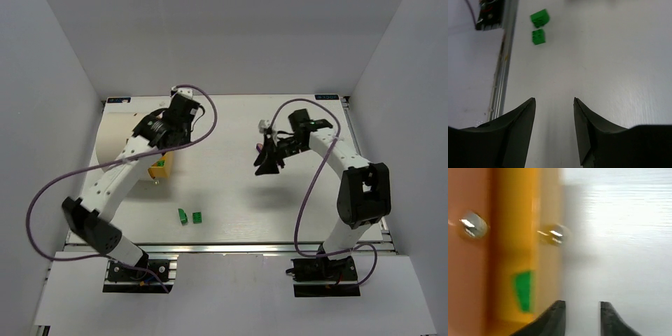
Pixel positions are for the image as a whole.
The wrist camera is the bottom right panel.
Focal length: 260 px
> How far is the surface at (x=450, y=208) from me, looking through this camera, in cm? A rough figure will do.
20cm
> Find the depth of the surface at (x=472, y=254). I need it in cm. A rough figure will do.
23cm
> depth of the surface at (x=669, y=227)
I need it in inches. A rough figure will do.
15in
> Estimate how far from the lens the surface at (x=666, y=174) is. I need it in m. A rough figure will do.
0.38m
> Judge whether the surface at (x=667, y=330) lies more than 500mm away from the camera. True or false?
false
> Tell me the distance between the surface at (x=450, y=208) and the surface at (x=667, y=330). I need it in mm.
330mm
